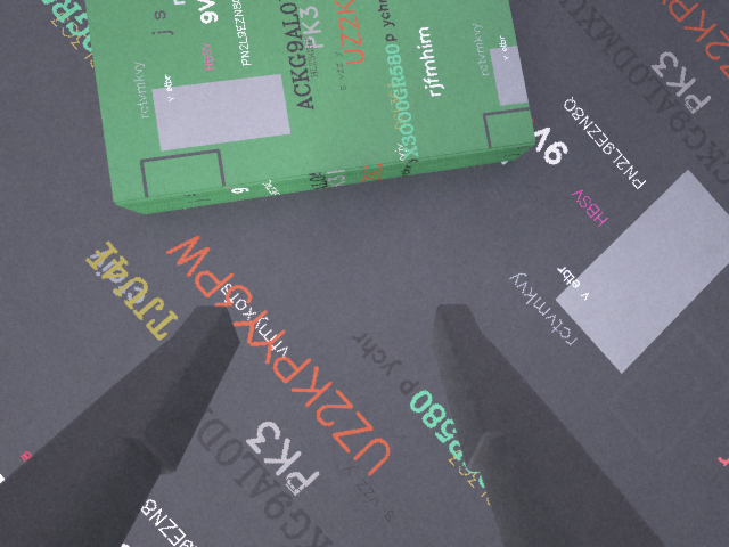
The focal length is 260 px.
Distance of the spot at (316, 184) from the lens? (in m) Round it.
Approx. 0.12 meters
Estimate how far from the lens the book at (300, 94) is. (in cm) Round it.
Approx. 12 centimeters
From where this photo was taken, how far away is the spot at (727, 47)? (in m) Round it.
Approx. 0.15 meters
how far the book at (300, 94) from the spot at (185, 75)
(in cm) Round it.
Approx. 5 centimeters
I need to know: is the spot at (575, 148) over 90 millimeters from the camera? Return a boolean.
True
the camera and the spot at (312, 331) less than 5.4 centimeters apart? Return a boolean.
False
